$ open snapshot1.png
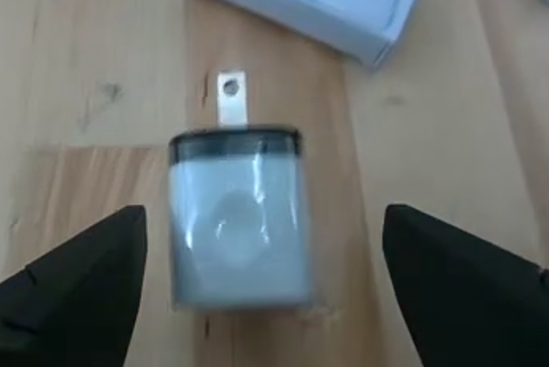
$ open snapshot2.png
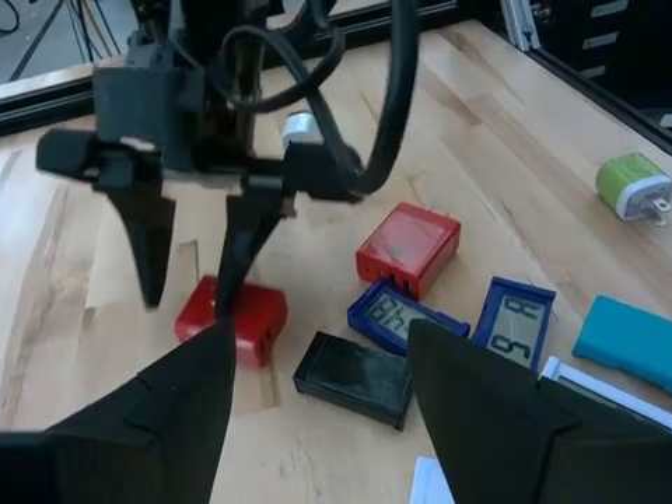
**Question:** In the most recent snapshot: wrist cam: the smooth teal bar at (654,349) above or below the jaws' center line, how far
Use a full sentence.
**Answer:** Seen from the wrist camera, the smooth teal bar at (654,349) sits off the gripper axis vertically, at 6.4 centimeters down.

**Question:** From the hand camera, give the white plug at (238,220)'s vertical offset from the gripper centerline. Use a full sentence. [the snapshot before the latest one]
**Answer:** The up/down offset of the white plug at (238,220) from the tool axis, in the gripper frame, is 0.7 centimeters up.

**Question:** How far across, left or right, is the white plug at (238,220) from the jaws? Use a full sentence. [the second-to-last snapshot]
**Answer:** The TCP must translate sideways to align with the white plug at (238,220), by 0.7 centimeters to the left.

